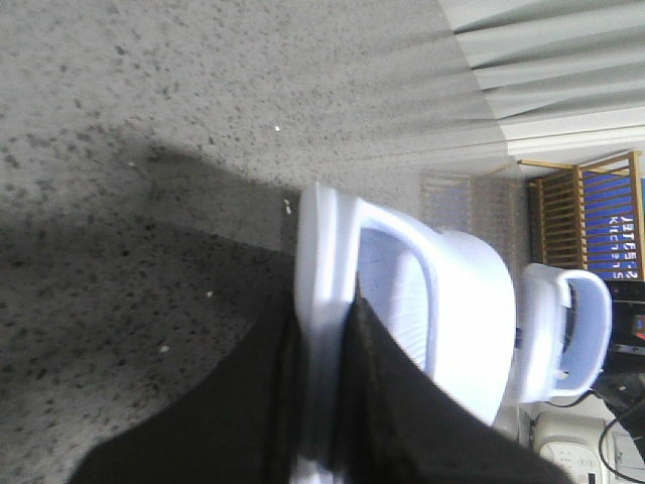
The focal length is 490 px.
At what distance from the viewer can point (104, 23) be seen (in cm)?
15.5

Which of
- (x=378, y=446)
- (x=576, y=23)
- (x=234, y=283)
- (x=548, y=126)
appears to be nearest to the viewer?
(x=378, y=446)

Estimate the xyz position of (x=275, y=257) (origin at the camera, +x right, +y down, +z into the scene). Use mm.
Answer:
(-23, 18, 235)

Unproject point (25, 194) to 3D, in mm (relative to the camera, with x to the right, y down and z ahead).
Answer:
(-77, -7, 130)

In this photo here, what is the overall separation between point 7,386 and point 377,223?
0.348ft

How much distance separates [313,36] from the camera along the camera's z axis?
28.5cm

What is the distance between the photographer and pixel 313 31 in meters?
0.285

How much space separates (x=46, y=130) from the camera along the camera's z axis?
0.446 feet

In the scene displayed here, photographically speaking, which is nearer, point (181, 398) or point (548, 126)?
point (181, 398)

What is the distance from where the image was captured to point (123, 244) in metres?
0.156

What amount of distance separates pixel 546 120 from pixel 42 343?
1.031m

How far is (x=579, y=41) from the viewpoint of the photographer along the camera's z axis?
2.327 ft

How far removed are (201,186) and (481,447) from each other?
15.0 cm

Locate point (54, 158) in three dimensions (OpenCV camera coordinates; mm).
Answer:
(-74, -17, 138)

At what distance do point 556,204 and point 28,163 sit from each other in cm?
151.7

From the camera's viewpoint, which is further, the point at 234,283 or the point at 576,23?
the point at 576,23

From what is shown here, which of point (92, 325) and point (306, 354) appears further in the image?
point (92, 325)

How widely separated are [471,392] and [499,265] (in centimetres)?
6.2

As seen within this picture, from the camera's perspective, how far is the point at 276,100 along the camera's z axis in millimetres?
245

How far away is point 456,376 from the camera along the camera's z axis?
174 millimetres

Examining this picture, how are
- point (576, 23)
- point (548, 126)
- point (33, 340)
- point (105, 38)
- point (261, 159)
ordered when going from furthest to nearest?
point (548, 126)
point (576, 23)
point (261, 159)
point (105, 38)
point (33, 340)

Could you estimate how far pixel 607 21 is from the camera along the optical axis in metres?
0.605

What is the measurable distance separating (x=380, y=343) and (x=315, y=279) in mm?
24
